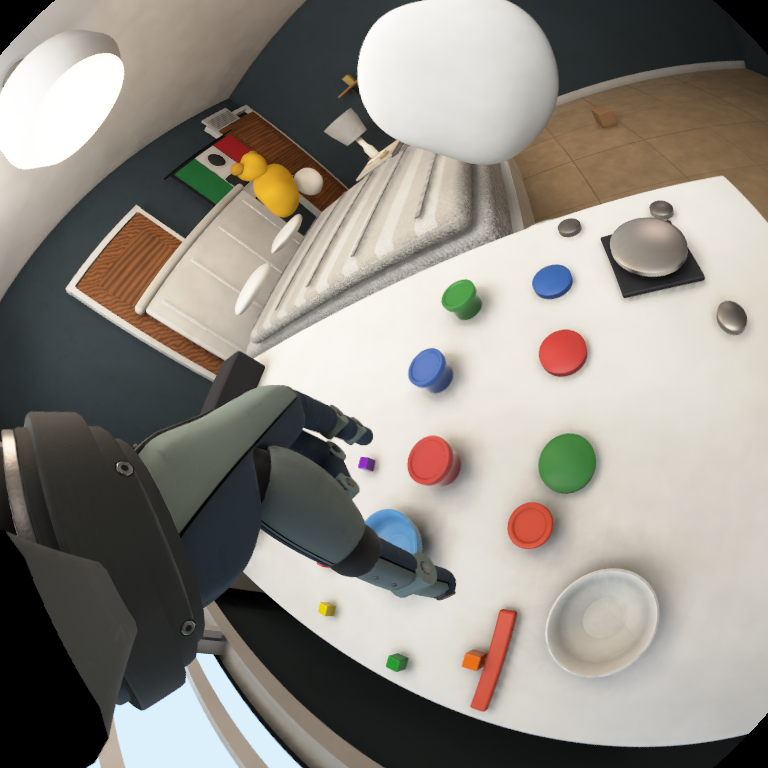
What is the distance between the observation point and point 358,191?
1.931 m

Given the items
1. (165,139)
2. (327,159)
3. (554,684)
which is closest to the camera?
(554,684)

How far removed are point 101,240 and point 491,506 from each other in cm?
304.6

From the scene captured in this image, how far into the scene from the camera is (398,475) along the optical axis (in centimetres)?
40.1

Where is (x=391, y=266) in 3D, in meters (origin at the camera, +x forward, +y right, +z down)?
(1.158, 0.030, -0.470)

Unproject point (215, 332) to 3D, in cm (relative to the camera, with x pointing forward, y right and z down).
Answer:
(211.9, -132.2, -40.4)

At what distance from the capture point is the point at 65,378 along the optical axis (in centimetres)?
132.9

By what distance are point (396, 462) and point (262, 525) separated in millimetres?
355

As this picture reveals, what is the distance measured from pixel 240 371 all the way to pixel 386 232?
757 mm

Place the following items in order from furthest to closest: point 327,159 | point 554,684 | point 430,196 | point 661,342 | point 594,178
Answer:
point 327,159, point 594,178, point 430,196, point 661,342, point 554,684

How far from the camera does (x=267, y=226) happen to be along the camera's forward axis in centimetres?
257.8

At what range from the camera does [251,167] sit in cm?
194.2

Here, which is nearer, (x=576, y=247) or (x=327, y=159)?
(x=576, y=247)

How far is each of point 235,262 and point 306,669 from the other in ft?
9.125

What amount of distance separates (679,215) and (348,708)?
3.987 feet

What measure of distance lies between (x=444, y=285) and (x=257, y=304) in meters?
2.304

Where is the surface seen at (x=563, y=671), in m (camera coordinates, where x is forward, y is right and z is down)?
(0.149, 0.160, 0.256)

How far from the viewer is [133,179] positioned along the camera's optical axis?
5.551 ft

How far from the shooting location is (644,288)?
25.3 centimetres

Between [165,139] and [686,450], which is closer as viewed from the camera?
[686,450]

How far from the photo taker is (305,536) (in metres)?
0.072

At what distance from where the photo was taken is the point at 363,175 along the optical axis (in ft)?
7.828

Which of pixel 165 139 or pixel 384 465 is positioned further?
pixel 165 139
